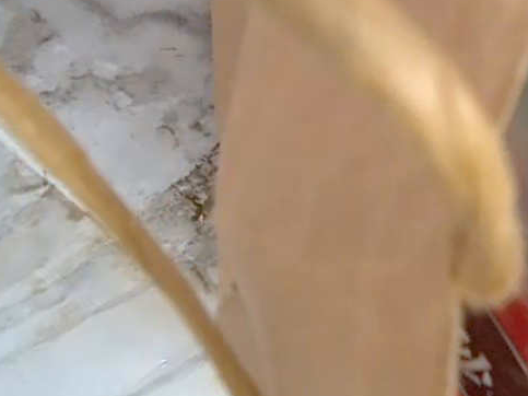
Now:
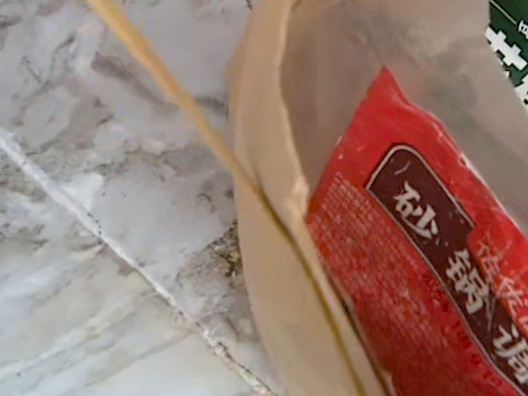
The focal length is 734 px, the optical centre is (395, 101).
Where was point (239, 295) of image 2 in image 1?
[208, 241]
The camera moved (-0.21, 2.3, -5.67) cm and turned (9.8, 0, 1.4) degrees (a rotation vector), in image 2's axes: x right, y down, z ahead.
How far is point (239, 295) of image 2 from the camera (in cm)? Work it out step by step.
In image 1: (208, 241)
Lens distortion: small, but non-square pixels can throw off triangulation
Estimated depth ≈ 36.1 cm
